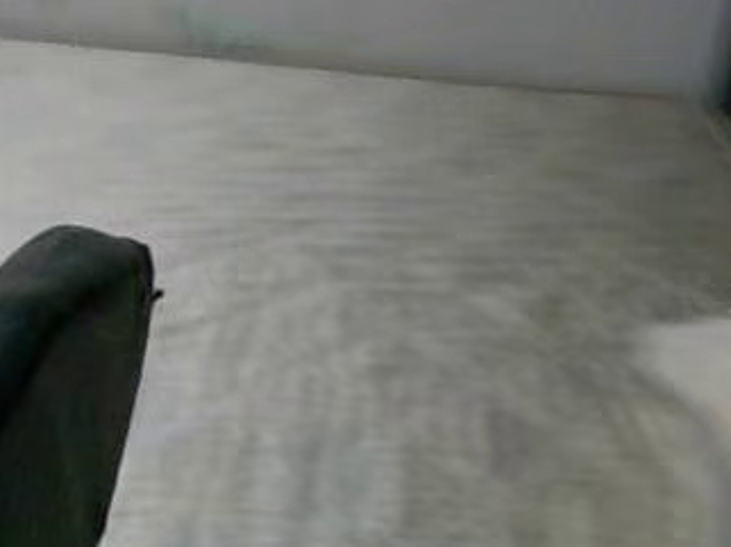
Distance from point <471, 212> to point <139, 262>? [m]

Roughly 0.909 metres.

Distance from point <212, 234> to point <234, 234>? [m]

Roughly 0.022 metres.

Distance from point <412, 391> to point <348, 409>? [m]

Roughly 0.056 metres.

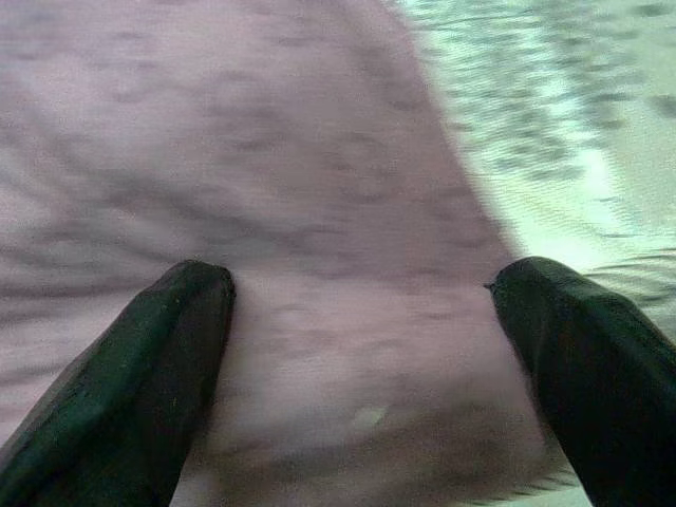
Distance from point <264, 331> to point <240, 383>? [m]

Roughly 0.012 metres.

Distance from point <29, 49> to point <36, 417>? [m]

Roughly 0.083 metres.

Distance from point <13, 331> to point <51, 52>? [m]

Roughly 0.062 metres.

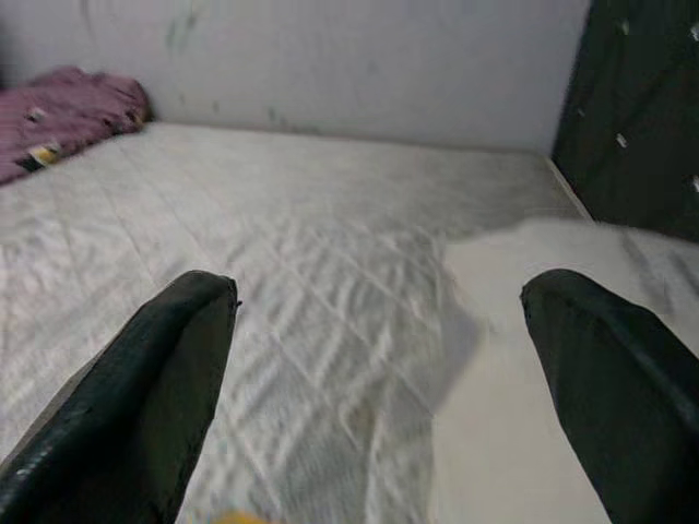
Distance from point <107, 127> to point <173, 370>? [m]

Roughly 1.386 metres.

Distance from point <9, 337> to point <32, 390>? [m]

Roughly 0.115 metres.

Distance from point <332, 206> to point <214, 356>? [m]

Roughly 0.796 metres.

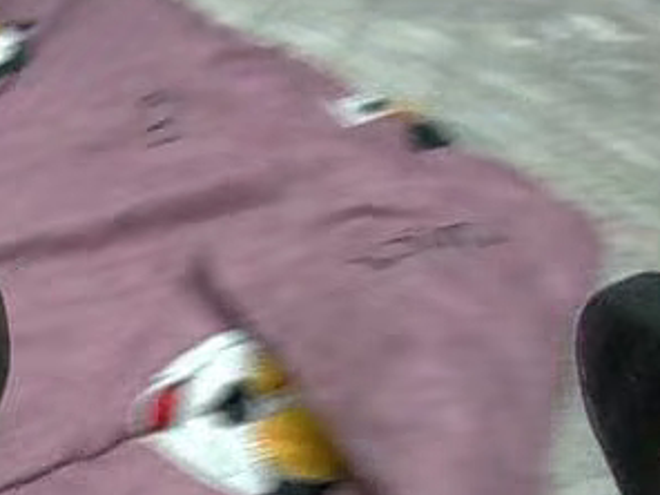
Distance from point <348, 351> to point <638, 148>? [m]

Roughly 0.401 metres.

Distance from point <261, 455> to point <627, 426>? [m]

Roughly 0.252 metres.

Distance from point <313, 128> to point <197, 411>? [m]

Roughly 0.277 metres.

